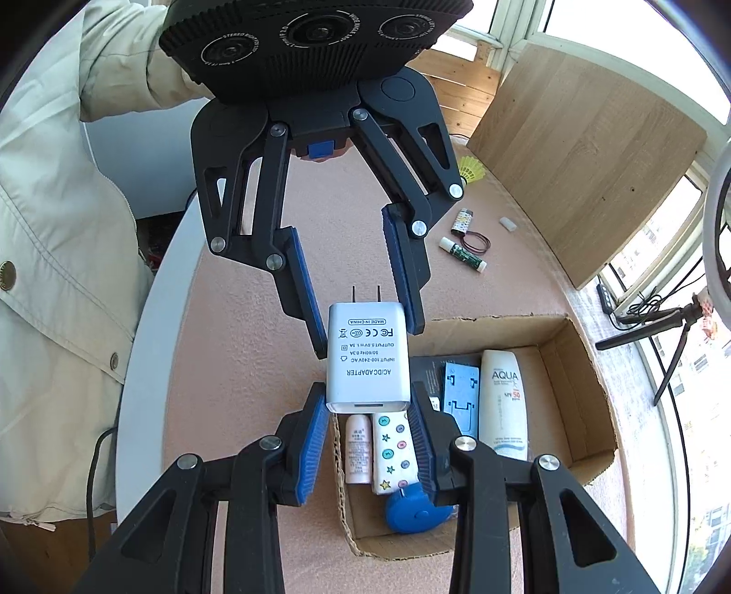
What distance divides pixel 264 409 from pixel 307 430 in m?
0.16

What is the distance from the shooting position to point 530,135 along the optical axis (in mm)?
459

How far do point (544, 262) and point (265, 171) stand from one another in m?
0.48

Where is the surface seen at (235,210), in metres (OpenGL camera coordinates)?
(-0.051, 0.041, -0.096)

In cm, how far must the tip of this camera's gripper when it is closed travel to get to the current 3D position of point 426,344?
12.1

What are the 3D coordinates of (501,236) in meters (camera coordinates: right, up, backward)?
(0.230, 0.138, -0.427)

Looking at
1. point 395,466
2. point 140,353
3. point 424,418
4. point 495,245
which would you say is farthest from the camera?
point 495,245

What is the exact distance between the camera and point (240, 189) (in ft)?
0.31

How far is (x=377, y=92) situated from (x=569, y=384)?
32.1cm

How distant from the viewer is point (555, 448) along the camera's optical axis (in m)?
0.23

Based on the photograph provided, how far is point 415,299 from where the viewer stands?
11.4 centimetres

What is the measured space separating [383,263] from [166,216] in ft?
3.44

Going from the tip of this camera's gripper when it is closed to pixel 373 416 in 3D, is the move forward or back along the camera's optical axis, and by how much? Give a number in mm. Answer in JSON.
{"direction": "forward", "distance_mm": 67}

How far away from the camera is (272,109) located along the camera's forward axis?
84 millimetres

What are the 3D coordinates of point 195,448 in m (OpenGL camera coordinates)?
(-0.143, -0.109, -0.184)

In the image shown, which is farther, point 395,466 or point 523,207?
point 523,207

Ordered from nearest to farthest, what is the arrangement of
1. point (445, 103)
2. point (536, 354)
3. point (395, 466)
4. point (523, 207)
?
point (395, 466)
point (536, 354)
point (523, 207)
point (445, 103)

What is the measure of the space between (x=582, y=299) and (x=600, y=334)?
69 millimetres

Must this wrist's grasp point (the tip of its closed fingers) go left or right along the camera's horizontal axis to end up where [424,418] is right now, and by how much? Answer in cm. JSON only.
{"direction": "right", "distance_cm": 1.8}

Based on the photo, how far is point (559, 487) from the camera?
4.9 centimetres

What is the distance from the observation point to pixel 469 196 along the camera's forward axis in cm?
48.5

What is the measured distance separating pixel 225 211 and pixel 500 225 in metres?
0.48

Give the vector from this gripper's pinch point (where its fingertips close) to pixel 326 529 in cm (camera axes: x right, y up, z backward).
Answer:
(-3.2, -12.6, -4.1)

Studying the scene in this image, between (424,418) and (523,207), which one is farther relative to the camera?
(523,207)

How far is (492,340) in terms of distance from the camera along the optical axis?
254 mm

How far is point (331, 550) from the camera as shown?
0.525 ft

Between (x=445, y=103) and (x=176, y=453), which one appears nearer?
(x=176, y=453)
